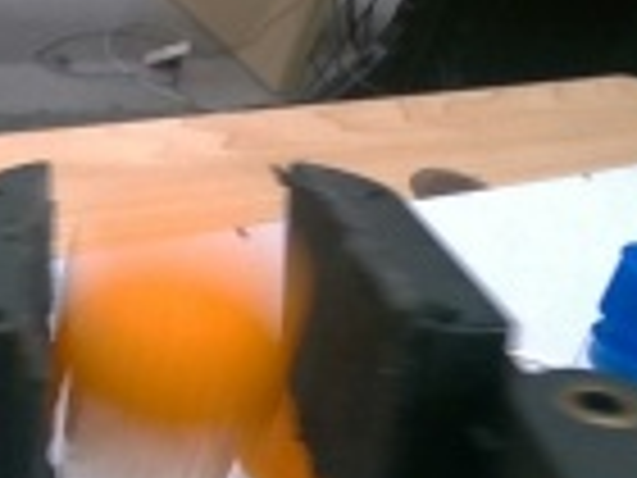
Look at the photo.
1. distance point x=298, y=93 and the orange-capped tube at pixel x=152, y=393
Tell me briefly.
That's roughly 192.4 centimeters.
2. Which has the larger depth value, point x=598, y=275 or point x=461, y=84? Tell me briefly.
Farther: point x=461, y=84
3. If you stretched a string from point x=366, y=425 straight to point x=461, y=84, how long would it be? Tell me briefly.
Approximately 151.8 centimeters.
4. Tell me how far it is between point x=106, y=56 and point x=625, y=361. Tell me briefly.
It's about 185.0 centimeters.
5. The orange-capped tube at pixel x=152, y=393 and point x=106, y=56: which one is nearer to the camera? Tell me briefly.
The orange-capped tube at pixel x=152, y=393 is closer.
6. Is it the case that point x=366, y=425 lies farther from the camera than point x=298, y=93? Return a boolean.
False
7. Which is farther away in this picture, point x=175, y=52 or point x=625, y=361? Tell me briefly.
Looks like point x=175, y=52.
